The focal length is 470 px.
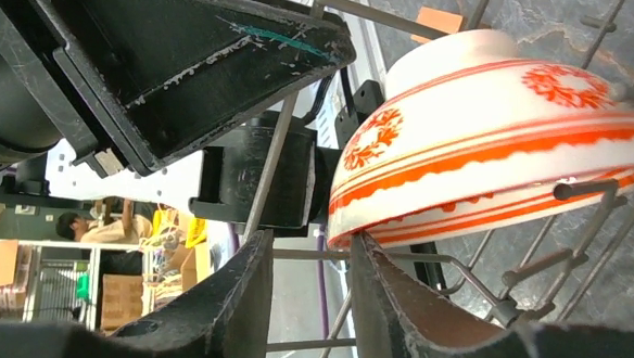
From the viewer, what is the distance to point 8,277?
2851 mm

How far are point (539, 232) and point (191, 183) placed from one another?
0.229 meters

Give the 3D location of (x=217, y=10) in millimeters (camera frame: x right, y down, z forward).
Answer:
(-33, -56, 157)

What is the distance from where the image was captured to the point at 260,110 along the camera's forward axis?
0.173 m

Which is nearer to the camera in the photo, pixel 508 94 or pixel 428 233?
pixel 508 94

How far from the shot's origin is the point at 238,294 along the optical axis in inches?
3.55

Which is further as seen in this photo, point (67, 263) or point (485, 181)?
point (67, 263)

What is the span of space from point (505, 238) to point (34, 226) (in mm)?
3614

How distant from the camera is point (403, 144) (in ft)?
0.440

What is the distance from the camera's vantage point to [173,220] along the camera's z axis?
290.1 cm

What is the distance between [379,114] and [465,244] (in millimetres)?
187

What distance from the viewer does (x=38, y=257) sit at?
3120 millimetres

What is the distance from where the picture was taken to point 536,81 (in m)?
0.128

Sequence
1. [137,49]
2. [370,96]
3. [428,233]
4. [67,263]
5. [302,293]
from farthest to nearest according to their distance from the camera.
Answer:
[67,263] → [302,293] → [370,96] → [428,233] → [137,49]

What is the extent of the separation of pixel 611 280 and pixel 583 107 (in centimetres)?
14.5

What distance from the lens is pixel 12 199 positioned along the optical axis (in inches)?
16.95

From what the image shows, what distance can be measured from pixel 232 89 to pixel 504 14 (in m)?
0.215

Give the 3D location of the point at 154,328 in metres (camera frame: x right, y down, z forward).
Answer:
(-0.025, 0.023, 0.072)

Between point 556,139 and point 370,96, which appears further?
point 370,96

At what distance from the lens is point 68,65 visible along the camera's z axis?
0.152 meters

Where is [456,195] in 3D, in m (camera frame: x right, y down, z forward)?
(0.035, 0.004, 0.116)

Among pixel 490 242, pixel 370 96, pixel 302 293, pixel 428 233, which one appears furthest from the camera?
pixel 302 293

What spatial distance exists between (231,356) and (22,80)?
133 mm
